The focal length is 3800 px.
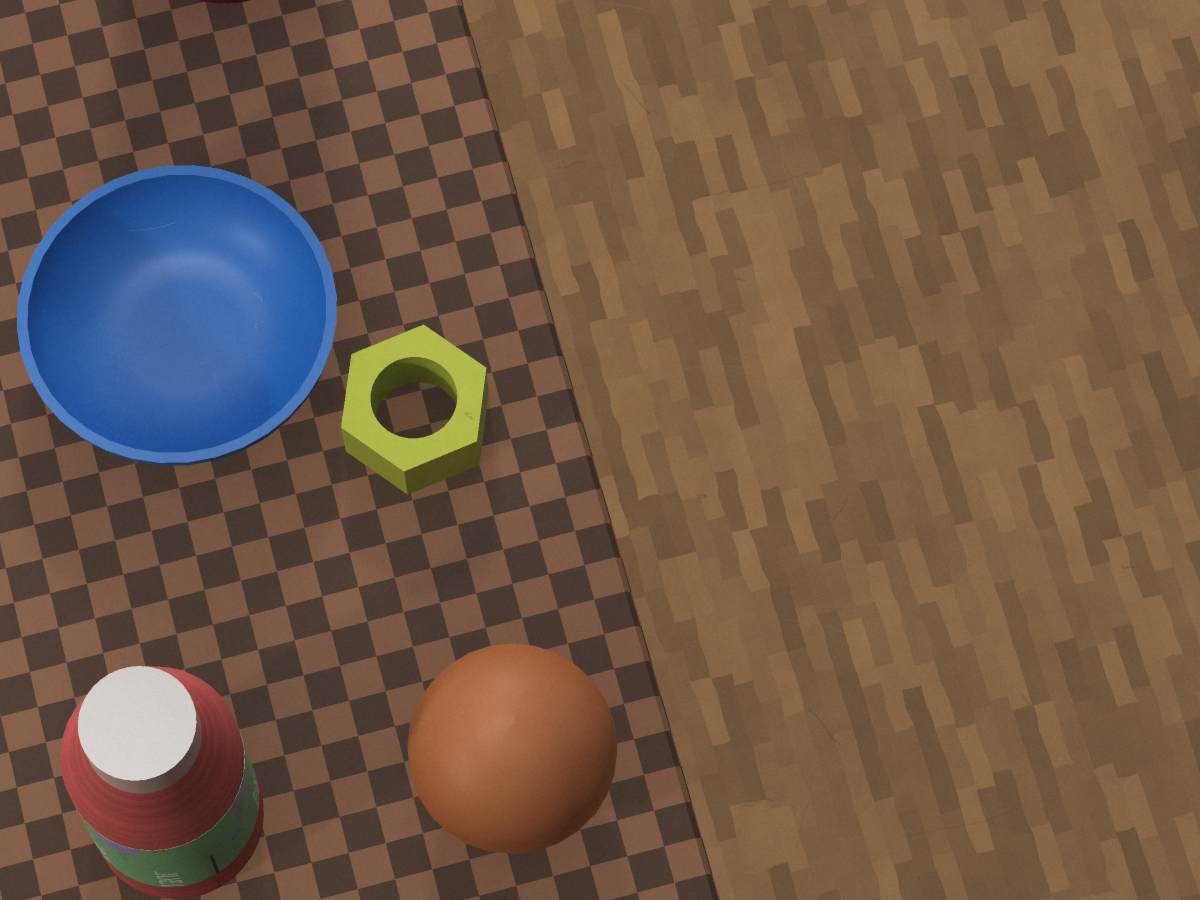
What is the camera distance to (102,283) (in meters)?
1.099

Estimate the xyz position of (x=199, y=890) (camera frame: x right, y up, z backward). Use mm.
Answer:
(-109, -120, -1040)

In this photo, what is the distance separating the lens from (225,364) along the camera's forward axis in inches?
43.02

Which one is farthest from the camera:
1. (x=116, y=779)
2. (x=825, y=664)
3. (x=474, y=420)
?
(x=825, y=664)

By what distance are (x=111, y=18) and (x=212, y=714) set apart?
252 mm

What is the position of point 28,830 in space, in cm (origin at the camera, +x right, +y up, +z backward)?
(-15.8, -10.5, -105.1)

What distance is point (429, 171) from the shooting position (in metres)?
1.117

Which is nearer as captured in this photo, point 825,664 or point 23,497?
point 23,497

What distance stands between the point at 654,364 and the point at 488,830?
2.669ft

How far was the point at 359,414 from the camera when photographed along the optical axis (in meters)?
1.070

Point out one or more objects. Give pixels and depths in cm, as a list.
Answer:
- bottle (163, 781): 96.4 cm
- bowl (177, 315): 109.8 cm

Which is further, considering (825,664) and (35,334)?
(825,664)

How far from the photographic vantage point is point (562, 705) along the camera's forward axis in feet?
3.306

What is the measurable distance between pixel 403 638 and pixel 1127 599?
761mm

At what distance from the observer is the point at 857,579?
1773 millimetres

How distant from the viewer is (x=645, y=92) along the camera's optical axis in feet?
6.091

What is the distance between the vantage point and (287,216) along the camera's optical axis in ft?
3.561

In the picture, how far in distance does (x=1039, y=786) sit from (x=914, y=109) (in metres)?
0.343
